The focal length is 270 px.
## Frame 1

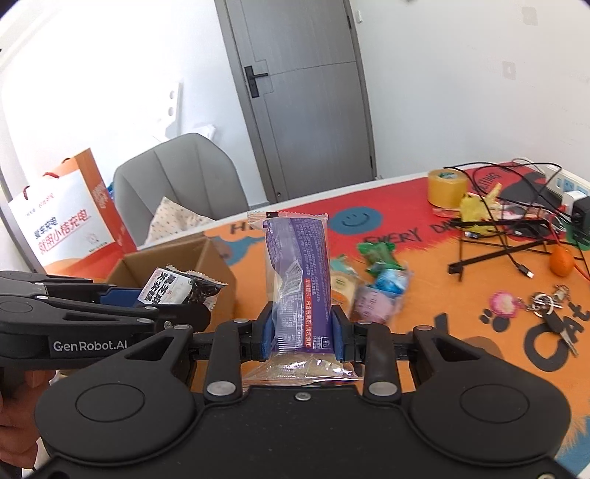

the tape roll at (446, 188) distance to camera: 0.43m
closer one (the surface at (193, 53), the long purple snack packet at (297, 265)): the long purple snack packet at (297, 265)
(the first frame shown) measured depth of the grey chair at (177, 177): 0.93m
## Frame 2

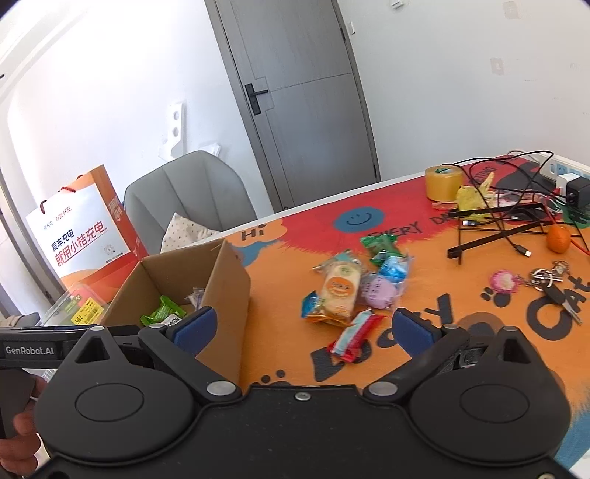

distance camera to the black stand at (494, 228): 0.36m
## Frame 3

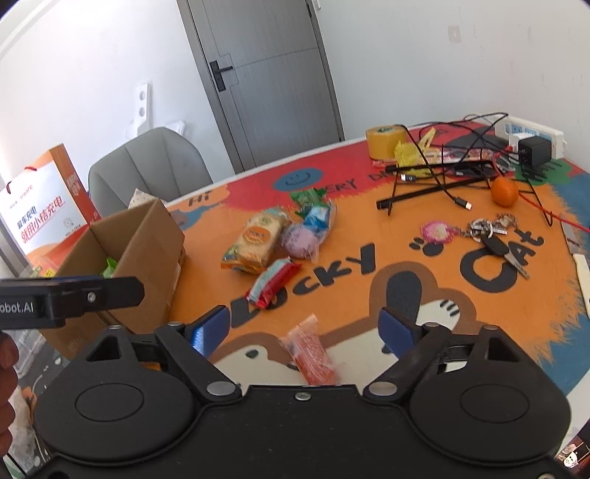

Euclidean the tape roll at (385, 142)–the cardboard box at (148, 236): 0.42m
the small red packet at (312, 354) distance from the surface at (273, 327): 0.07m
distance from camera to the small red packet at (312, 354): 0.21m
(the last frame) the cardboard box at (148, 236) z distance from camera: 0.29m
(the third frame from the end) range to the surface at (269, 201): 2.12m
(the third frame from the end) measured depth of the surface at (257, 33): 1.42m
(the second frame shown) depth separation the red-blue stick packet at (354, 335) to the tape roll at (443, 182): 0.18m
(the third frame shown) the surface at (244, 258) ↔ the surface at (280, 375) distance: 0.13m
